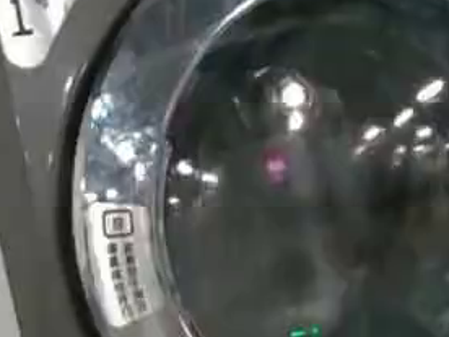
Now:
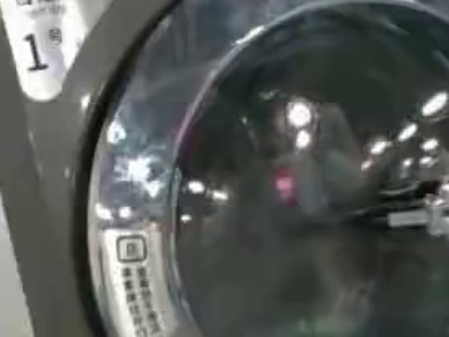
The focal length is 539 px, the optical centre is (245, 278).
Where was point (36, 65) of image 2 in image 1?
[21, 30]
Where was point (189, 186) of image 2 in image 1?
[178, 167]
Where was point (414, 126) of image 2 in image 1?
[409, 111]
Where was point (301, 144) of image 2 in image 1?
[294, 125]
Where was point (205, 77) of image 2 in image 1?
[196, 50]
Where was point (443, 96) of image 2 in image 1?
[440, 82]
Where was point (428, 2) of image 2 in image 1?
out of view
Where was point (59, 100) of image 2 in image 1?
[44, 68]
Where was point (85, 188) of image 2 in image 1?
[70, 161]
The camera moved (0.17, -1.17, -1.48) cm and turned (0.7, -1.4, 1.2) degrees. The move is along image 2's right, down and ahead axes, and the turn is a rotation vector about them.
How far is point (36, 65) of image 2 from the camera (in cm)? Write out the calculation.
Same point in image 1: (21, 30)
Lens distortion: small
With the camera's turn undone = (21, 30) rotated by (-0.7, 1.4, -1.2) degrees = (32, 45)
Parallax in y = 45 - 65 = -20 px
Pixels from centre = 45 - 278 = -233 px
Depth = (focal length * move down - pixels from centre * move ahead) / parallax = (539 * (-1.17) - (-233) * (-1.48)) / (-20) = (-630.63 - 344.84) / (-20) = -975.47 / (-20) = 48.8 cm
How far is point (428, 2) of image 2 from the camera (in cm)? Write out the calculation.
Same point in image 1: out of view, so can't triangulate
Depth by eye: about 50.5 cm
